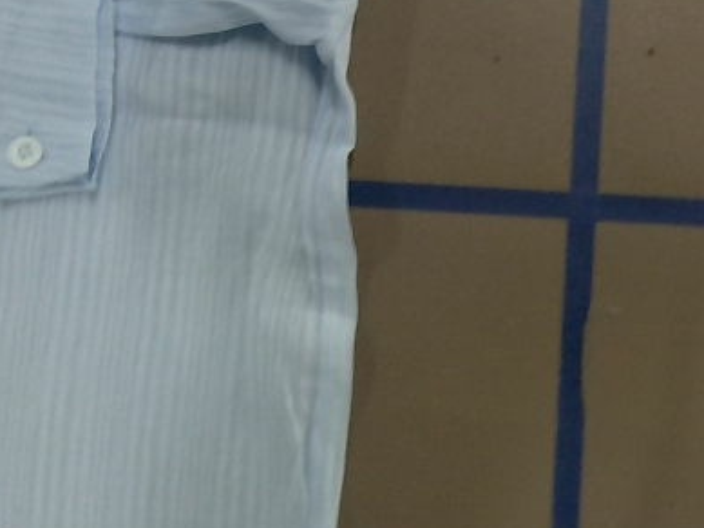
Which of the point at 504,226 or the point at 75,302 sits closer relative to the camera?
the point at 504,226

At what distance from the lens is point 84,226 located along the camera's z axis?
315 millimetres

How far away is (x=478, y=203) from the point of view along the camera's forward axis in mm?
296

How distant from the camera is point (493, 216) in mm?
295

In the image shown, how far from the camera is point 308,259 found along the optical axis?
0.299 meters

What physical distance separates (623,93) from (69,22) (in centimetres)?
20.3

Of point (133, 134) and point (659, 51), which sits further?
point (133, 134)

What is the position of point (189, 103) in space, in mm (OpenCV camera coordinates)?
(-59, -58, 309)

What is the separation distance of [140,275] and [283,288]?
54 mm

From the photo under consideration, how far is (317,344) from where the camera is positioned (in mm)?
297

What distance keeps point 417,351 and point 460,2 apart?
0.415 feet

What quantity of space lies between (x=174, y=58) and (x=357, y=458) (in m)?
0.159

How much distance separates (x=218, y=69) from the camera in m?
0.307

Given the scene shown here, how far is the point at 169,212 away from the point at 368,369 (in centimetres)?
9.2

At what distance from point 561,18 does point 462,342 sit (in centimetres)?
12.1

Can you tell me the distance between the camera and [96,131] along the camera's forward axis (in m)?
0.313

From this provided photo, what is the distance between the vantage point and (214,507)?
11.99 inches

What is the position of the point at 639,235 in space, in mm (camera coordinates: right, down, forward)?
(101, -10, 287)

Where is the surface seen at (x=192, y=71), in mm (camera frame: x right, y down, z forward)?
(-57, -70, 309)

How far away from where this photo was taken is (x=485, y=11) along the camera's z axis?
29.8 cm

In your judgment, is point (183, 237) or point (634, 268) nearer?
point (634, 268)
